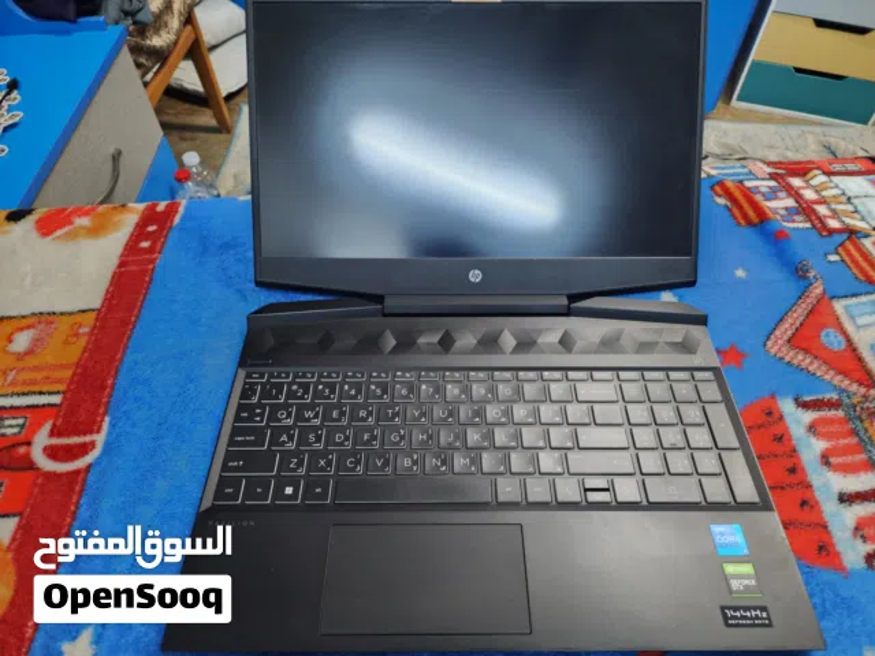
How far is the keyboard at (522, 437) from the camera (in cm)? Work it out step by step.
Endpoints: (223, 434), (744, 434)
True size ≈ 35.7 cm
Size in the image = 744 - 223 = 521 px
Focal length ≈ 580 px
Distance from the camera = focal length * true size / size in the image = 580 * 35.7 / 521 = 39.7 cm
